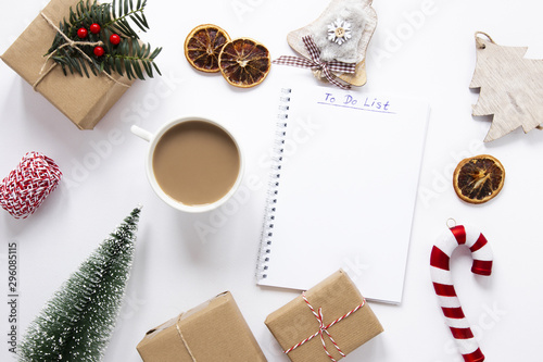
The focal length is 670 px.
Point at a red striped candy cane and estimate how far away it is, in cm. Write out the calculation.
Position in the image: (449, 287)
Edge pixels: (457, 226), (464, 360)
Span in the image = √((464 - 457)² + (360 - 226)²) = 134 px
Actual span ≈ 14.0 cm
Distance = focal length × actual span / span in the image = 670 × 14.0 / 134 = 70.0 cm
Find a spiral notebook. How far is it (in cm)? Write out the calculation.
Position in the image: (343, 190)
Edge pixels: (321, 279), (361, 92)
Span in the image = √((361 - 321)² + (279 - 92)²) = 191 px
Actual span ≈ 20.2 cm
Distance = focal length × actual span / span in the image = 670 × 20.2 / 191 = 70.9 cm
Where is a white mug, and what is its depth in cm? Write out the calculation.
Position in the image: (153, 177)
Edge pixels: (133, 125), (227, 200)
Span in the image = √((227 - 133)² + (200 - 125)²) = 120 px
Actual span ≈ 11.5 cm
Distance = focal length × actual span / span in the image = 670 × 11.5 / 120 = 64.2 cm
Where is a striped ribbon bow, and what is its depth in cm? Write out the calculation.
Position in the image: (318, 63)
Edge pixels: (279, 57), (351, 73)
Span in the image = √((351 - 279)² + (73 - 57)²) = 74 px
Actual span ≈ 7.7 cm
Distance = focal length × actual span / span in the image = 670 × 7.7 / 74 = 69.7 cm
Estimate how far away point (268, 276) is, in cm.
70.5
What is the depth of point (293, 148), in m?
0.71
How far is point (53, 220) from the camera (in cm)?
70.9
